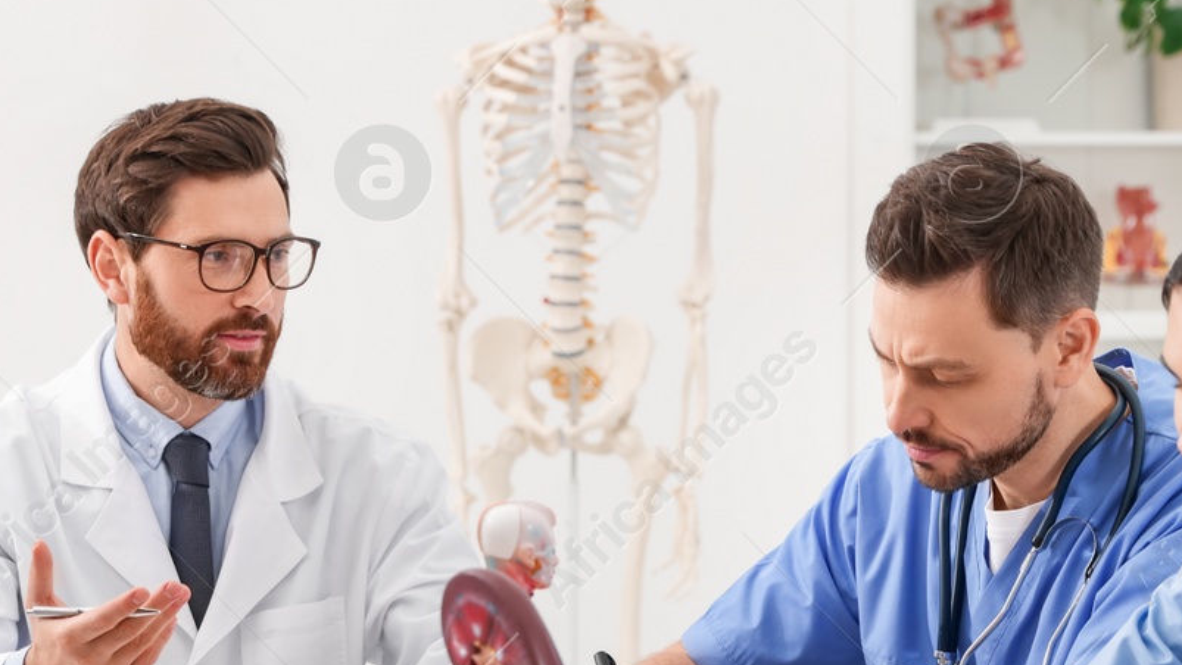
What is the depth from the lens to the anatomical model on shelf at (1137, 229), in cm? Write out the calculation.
Edges: (1136, 186), (1136, 282)
Real size parallel to the image plane ≈ 23.2 cm
Size in pixels = 282 - 186 = 96 px
Focal length ≈ 2080 px
Distance from the camera = focal length * real size / size in pixels = 2080 * 23.2 / 96 = 502.7 cm
